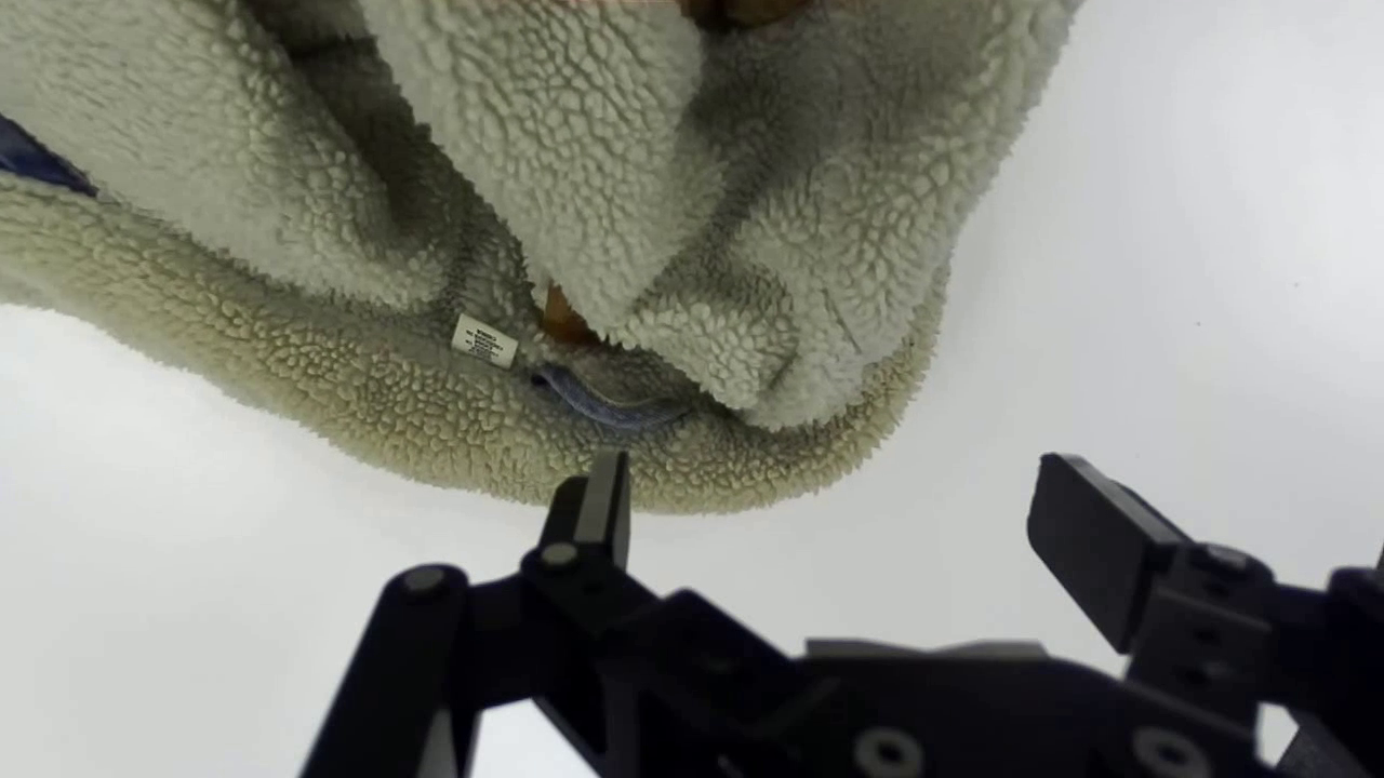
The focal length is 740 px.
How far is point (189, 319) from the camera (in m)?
0.269
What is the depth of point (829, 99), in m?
0.235
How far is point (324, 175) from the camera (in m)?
0.242
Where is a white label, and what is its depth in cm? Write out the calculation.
Pixel: (483, 339)
Endpoints: (454, 330), (516, 354)
Size in the image = √((516 - 454)² + (354 - 330)²) = 66 px
True size ≈ 2.7 cm
Depth = focal length × true size / size in the image = 740 × 2.7 / 66 = 30.3 cm
